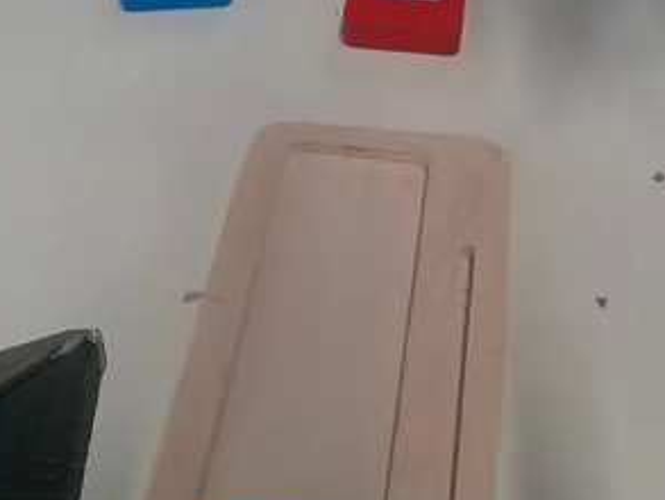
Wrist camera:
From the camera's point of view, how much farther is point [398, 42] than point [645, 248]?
4 centimetres

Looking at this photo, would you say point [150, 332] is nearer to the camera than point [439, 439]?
no

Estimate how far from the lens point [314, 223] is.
17 centimetres

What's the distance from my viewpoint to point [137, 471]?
15 centimetres

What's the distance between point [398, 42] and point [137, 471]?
12 centimetres

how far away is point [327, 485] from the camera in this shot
14 centimetres

